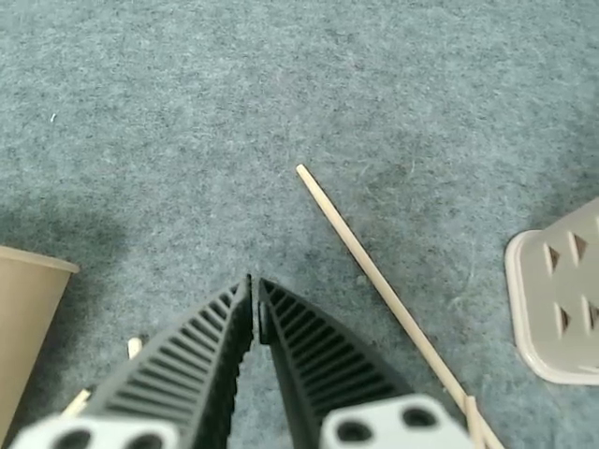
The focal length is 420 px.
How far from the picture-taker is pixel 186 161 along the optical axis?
0.198 m

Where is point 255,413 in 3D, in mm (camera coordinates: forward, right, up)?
(176, -15, -79)

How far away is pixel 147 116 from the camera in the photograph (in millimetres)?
202

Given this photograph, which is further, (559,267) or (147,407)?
(559,267)

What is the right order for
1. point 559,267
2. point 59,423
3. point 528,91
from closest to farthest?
1. point 59,423
2. point 559,267
3. point 528,91

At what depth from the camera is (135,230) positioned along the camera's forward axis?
7.43 inches

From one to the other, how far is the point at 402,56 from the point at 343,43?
0.032 meters

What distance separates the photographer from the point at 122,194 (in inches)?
7.57

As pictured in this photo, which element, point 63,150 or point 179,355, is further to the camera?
point 63,150

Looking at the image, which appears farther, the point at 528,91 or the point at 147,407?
the point at 528,91

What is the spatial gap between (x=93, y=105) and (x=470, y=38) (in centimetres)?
19.6

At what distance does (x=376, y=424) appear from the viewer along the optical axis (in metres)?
0.073

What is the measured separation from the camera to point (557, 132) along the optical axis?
218 mm

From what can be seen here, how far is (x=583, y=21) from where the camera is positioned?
237 mm

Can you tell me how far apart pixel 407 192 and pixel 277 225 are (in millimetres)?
65

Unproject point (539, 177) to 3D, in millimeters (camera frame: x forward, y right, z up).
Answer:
(210, 122, 22)

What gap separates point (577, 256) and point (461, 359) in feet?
0.211

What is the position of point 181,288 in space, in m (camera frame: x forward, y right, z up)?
(0.184, -0.048, -0.029)

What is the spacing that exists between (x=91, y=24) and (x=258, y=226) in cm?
13.4

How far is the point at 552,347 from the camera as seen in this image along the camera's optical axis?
0.166m

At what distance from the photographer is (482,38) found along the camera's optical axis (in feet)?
0.750

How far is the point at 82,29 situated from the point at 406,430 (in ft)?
0.752

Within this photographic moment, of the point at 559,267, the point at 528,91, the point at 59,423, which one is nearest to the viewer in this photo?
the point at 59,423
